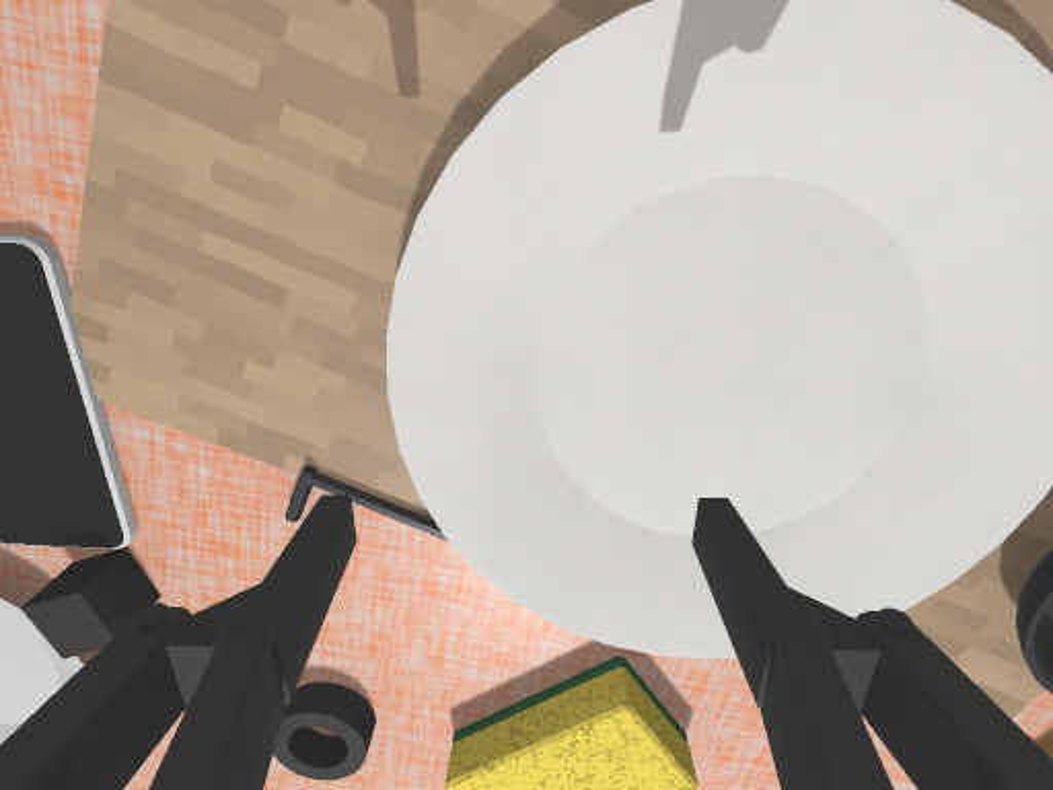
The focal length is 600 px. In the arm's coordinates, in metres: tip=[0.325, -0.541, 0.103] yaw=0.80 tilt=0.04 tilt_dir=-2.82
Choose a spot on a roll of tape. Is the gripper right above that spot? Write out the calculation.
Roll of tape: at (323, 747)
Going straight down, the gripper lands at: (536, 350)
Gap right in the image ≈ -0.115 m
Gap up in the image ≈ -0.233 m
Image right, in the arm's axes = (cos(yaw), sin(yaw)) = (cos(0.80), sin(0.80)) = (0.697, 0.717)
Image up, in the arm's axes = (-sin(yaw), cos(yaw)) = (-0.717, 0.697)
Move = gap right · image right + gap up · image up = -0.115 · (0.697, 0.717) + (-0.233) · (-0.717, 0.697) = (0.087, -0.245) m
Goal = tip + move = (0.325, -0.541) + (0.087, -0.245) = (0.412, -0.786) m
Length of the move = √(0.087² + (-0.245)²) = 0.260 m
Lined up (within 0.02 m)? 0.260 ≥ 0.02, so no
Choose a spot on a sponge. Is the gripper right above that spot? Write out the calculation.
Sponge: at (576, 739)
Going straight down, the gripper lands at: (536, 350)
Gap right in the image ≈ 0.023 m
Gap up in the image ≈ -0.187 m
Image right, in the arm's axes = (cos(yaw), sin(yaw)) = (cos(0.80), sin(0.80)) = (0.697, 0.717)
Image up, in the arm's axes = (-sin(yaw), cos(yaw)) = (-0.717, 0.697)
Move = gap right · image right + gap up · image up = 0.023 · (0.697, 0.717) + (-0.187) · (-0.717, 0.697) = (0.150, -0.114) m
Goal = tip + move = (0.325, -0.541) + (0.150, -0.114) = (0.475, -0.655) m
Length of the move = √(0.150² + (-0.114)²) = 0.188 m
Lined up (within 0.02 m)? 0.188 ≥ 0.02, so no
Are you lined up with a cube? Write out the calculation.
Cube: at (91, 601)
Going straight down, the gripper lands at: (536, 350)
Gap right in the image ≈ -0.197 m
Gap up in the image ≈ -0.113 m
Image right, in the arm's axes = (cos(yaw), sin(yaw)) = (cos(0.80), sin(0.80)) = (0.697, 0.717)
Image up, in the arm's axes = (-sin(yaw), cos(yaw)) = (-0.717, 0.697)
Move = gap right · image right + gap up · image up = -0.197 · (0.697, 0.717) + (-0.113) · (-0.717, 0.697) = (-0.056, -0.220) m
Goal = tip + move = (0.325, -0.541) + (-0.056, -0.220) = (0.269, -0.761) m
Length of the move = √((-0.056)² + (-0.220)²) = 0.227 m
Lined up (within 0.02 m)? 0.227 ≥ 0.02, so no
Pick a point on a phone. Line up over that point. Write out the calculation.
Phone: at (52, 416)
Going straight down, the gripper lands at: (536, 350)
Gap right in the image ≈ -0.207 m
Gap up in the image ≈ -0.032 m
Image right, in the arm's axes = (cos(yaw), sin(yaw)) = (cos(0.80), sin(0.80)) = (0.697, 0.717)
Image up, in the arm's axes = (-sin(yaw), cos(yaw)) = (-0.717, 0.697)
Move = gap right · image right + gap up · image up = -0.207 · (0.697, 0.717) + (-0.032) · (-0.717, 0.697) = (-0.121, -0.171) m
Goal = tip + move = (0.325, -0.541) + (-0.121, -0.171) = (0.204, -0.712) m
Length of the move = √((-0.121)² + (-0.171)²) = 0.209 m
Lined up before the move (within 0.02 m)? 0.209 ≥ 0.02, so no
